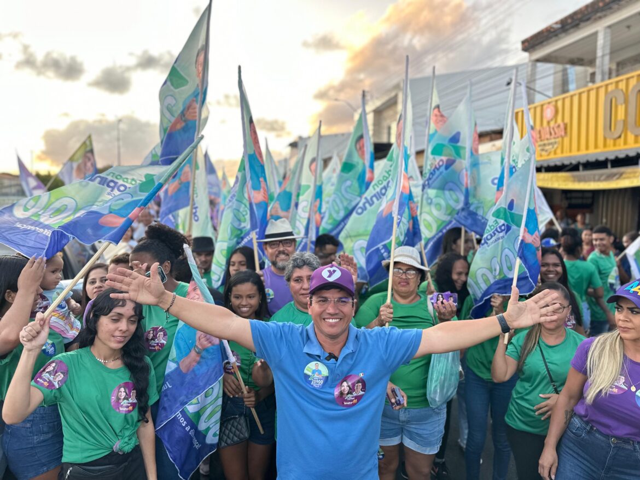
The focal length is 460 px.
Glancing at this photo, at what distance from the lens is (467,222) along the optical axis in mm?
5727

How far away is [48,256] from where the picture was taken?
92.9 inches

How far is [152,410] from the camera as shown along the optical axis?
9.37 feet

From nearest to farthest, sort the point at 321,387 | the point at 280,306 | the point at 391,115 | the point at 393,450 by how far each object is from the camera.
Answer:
the point at 321,387 → the point at 393,450 → the point at 280,306 → the point at 391,115

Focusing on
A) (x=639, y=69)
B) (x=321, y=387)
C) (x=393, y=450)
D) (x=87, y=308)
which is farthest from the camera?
(x=639, y=69)

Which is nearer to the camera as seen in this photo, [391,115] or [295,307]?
[295,307]

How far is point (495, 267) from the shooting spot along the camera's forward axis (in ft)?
12.8

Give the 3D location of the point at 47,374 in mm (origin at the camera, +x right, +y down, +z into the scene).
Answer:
(-1343, 662, 2275)

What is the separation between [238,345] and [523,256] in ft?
7.36

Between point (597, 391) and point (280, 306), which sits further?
point (280, 306)

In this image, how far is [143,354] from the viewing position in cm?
261

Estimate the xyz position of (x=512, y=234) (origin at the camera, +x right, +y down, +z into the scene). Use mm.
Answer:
(1645, -49, 3936)

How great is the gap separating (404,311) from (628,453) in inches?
59.3

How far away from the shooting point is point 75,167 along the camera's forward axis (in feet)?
32.6

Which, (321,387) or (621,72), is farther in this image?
(621,72)

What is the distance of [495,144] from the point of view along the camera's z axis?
16938mm

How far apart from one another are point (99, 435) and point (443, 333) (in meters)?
1.81

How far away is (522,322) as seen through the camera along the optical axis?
2.23m

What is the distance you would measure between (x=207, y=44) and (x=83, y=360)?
10.4ft

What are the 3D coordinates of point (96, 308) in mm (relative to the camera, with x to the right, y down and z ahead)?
(-1212, 372, 2496)

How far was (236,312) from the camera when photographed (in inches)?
138

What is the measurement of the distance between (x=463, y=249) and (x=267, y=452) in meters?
3.64

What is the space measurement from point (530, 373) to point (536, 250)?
105cm
